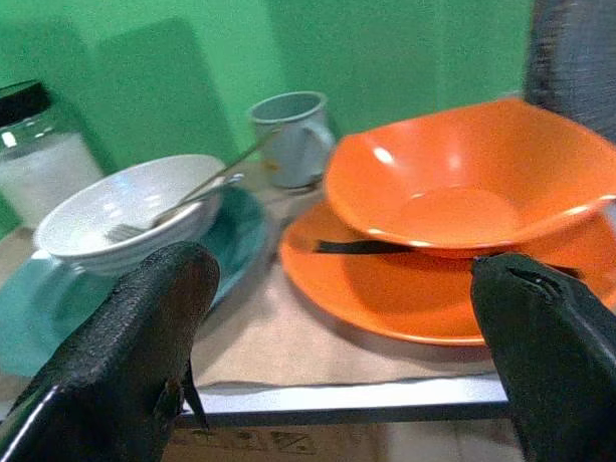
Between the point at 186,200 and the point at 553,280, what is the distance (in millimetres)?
283

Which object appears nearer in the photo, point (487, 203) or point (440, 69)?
point (487, 203)

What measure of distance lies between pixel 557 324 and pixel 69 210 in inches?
15.72

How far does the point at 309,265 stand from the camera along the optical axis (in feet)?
1.006

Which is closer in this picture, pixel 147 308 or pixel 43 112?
pixel 147 308

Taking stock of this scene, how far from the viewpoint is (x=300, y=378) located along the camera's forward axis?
24.6cm

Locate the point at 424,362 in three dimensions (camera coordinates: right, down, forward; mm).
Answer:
(67, 75, 235)

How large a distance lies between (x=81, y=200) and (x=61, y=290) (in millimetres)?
92

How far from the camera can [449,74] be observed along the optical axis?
0.445 meters

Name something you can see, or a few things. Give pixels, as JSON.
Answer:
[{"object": "orange plate", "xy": [435, 291]}]

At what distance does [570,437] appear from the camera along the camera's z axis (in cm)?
6.5

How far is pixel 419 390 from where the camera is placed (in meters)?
0.226

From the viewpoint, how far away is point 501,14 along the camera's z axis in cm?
41.1

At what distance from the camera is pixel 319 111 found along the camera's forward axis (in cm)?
40.1

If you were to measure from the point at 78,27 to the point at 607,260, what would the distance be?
0.527m

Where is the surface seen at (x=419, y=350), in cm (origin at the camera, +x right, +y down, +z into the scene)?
(6.6, 7.0, 24.0)

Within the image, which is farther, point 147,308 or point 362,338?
point 362,338

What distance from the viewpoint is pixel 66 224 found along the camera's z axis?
1.191ft
